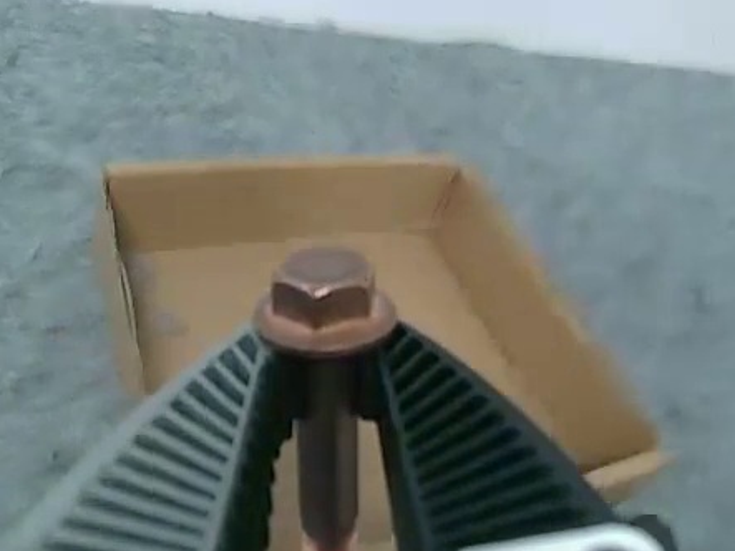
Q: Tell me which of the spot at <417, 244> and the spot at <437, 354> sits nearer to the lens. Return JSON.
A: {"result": "spot at <437, 354>"}
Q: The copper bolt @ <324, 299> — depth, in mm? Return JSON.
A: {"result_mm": 107}
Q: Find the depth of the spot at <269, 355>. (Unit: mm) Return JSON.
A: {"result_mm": 109}
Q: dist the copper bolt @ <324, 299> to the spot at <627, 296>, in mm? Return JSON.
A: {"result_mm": 292}
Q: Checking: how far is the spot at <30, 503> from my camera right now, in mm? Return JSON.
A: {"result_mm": 218}
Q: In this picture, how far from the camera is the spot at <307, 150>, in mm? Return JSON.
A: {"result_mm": 371}
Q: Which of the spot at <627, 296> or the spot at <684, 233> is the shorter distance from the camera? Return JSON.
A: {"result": "spot at <627, 296>"}
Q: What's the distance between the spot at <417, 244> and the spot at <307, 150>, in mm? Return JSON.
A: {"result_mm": 77}
